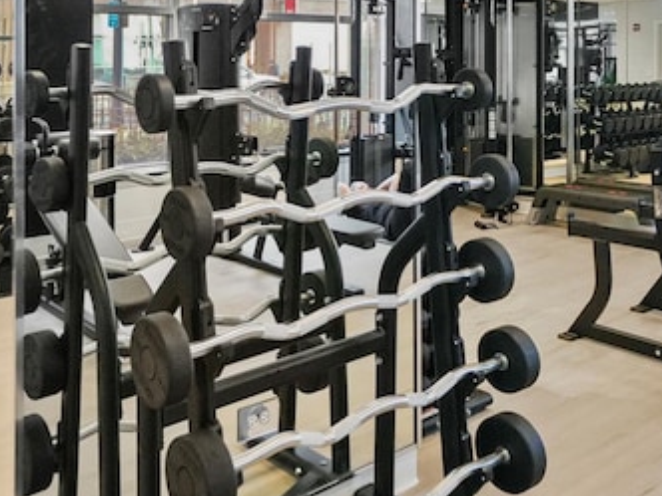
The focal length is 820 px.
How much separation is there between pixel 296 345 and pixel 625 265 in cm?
347

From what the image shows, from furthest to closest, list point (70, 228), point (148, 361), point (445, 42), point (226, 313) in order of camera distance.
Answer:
point (445, 42) → point (226, 313) → point (70, 228) → point (148, 361)

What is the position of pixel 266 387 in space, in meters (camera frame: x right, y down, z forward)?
(-0.15, 0.32, 1.90)

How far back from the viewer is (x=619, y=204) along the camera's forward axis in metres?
6.03

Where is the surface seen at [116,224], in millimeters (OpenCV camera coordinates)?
(-523, -60, 2008)

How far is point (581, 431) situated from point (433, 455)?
0.57m

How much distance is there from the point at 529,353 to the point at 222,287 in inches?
41.8

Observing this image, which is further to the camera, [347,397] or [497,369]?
[347,397]

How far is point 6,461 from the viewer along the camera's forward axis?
1.78 m

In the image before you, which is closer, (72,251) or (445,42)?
(72,251)

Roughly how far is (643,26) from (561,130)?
1252 millimetres

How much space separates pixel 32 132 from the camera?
167 cm

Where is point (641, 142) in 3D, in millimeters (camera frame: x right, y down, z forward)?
(2726, -931, 7125)

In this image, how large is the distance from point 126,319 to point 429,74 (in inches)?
41.2

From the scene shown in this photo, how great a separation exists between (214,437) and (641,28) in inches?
279

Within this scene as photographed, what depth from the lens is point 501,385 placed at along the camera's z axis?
209 cm

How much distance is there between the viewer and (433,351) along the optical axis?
2.12 meters

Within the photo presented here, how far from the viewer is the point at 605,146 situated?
274 inches

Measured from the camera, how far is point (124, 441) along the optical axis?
2.54 metres

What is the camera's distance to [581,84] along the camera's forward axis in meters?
7.38

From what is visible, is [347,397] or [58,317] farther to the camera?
[347,397]

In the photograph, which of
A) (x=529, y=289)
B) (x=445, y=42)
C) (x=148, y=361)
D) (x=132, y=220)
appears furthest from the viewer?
(x=445, y=42)

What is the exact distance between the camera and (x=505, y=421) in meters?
2.05
